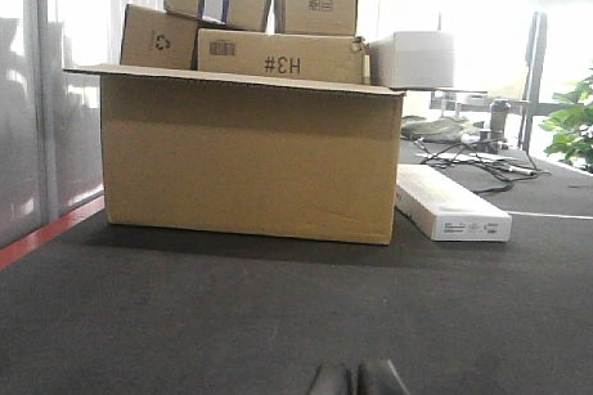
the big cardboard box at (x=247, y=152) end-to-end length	443 mm
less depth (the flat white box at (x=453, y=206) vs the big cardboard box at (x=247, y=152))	the big cardboard box
